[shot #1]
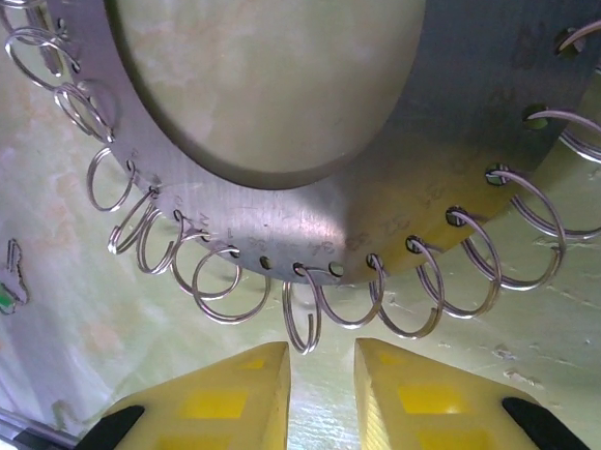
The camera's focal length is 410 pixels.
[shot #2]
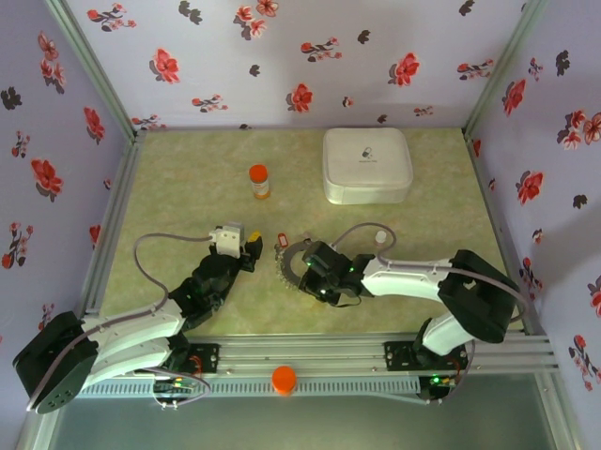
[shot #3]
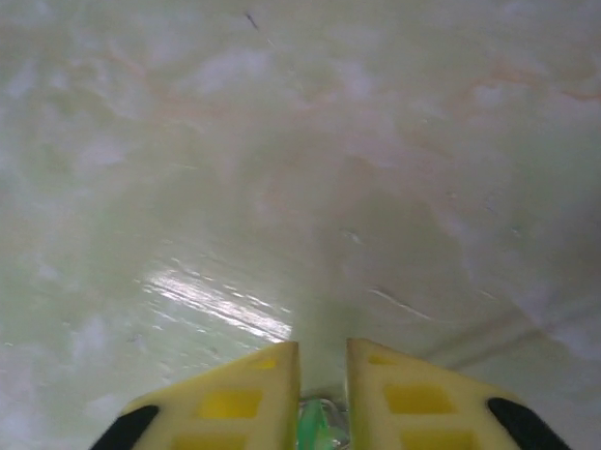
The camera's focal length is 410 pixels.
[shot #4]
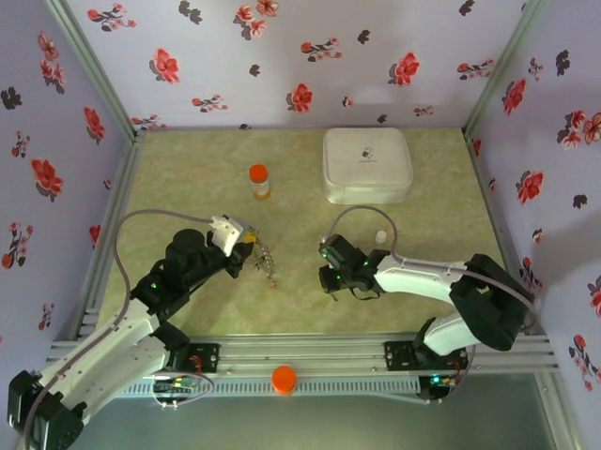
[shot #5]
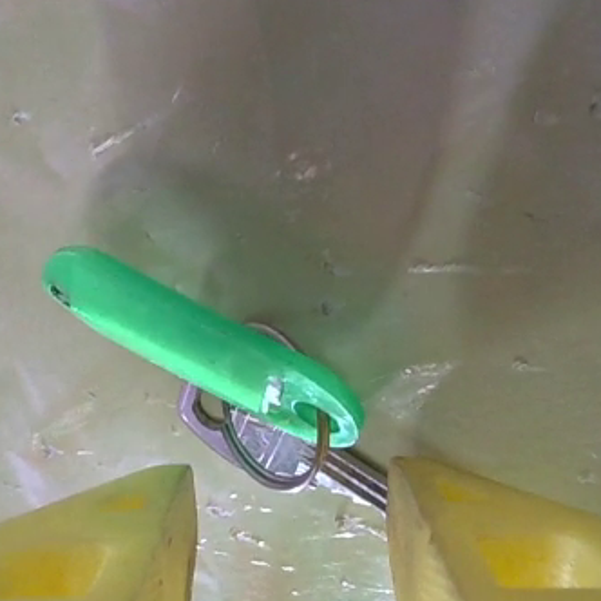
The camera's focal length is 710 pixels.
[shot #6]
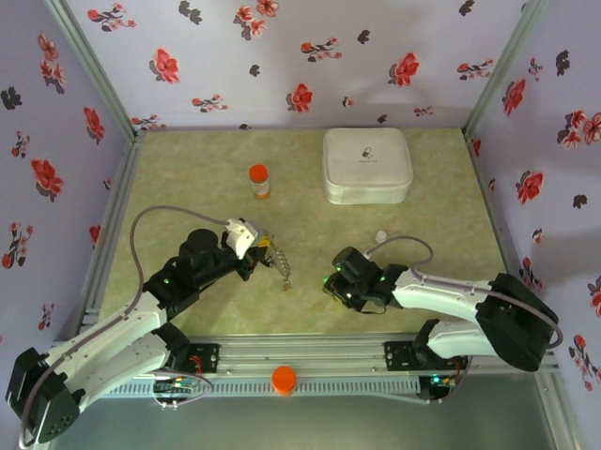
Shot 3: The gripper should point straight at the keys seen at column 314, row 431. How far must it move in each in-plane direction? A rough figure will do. The horizontal and vertical correction to target the keys seen at column 314, row 431 is 0 centimetres to the left and 3 centimetres down.
